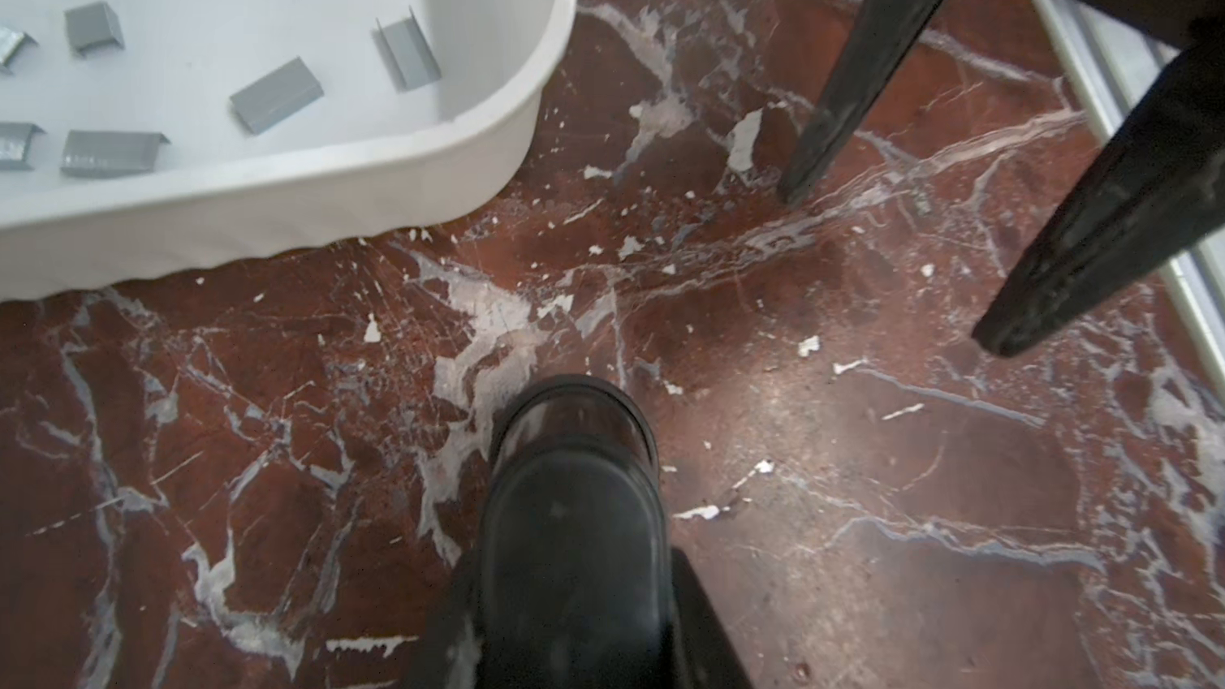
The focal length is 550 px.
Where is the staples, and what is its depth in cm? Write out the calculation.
Pixel: (273, 94)
Opposite edges: (237, 119), (312, 74)
Apparent size = sqrt((312 - 237)**2 + (119 - 74)**2) = 87 px
Physical size ~ 2.7 cm
Depth = focal length * physical size / apparent size = 550 * 2.7 / 87 = 17.1 cm
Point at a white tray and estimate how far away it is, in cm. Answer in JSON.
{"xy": [308, 210], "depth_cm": 13.7}
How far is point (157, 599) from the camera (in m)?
0.144
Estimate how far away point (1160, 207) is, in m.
0.083
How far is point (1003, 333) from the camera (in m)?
0.098
